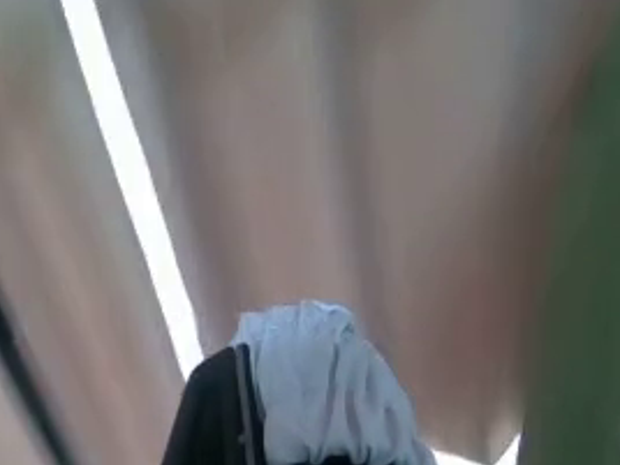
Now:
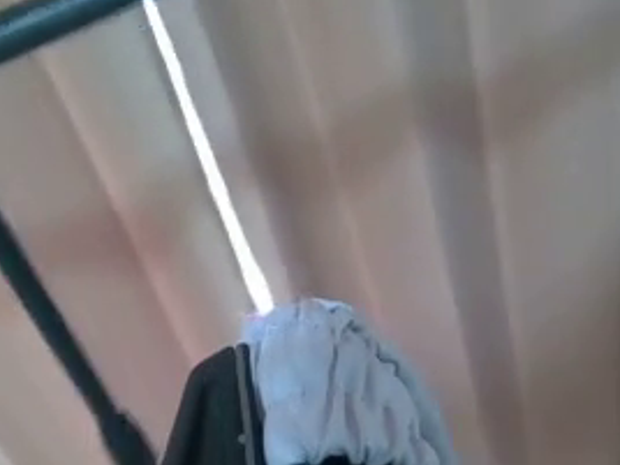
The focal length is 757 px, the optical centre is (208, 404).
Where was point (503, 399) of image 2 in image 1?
[382, 308]
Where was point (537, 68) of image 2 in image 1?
out of view
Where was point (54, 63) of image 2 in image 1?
out of view
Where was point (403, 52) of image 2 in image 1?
out of view
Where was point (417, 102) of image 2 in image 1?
out of view
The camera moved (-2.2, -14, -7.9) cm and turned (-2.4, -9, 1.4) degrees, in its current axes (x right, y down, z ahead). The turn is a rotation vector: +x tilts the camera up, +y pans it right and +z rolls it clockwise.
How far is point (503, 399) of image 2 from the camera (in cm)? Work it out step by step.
Match in image 1: (382, 308)
Lens distortion: small
With the camera's turn undone = (382, 308) rotated by (2.4, 9, -1.4) degrees = (512, 264)
Shift in y = 264 - 399 = -135 px
Pixels from centre = 264 - 404 = -140 px
Depth = (focal length · move down - pixels from centre · move ahead) / shift = (757 · (-14) - (-140) · (-7.9)) / (-135) = (-10598 - 1106) / (-135) = -11704 / (-135) = 86.7 cm
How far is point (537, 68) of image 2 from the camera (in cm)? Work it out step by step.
Match in image 1: out of view, so can't triangulate
Estimated depth ≈ 59.5 cm
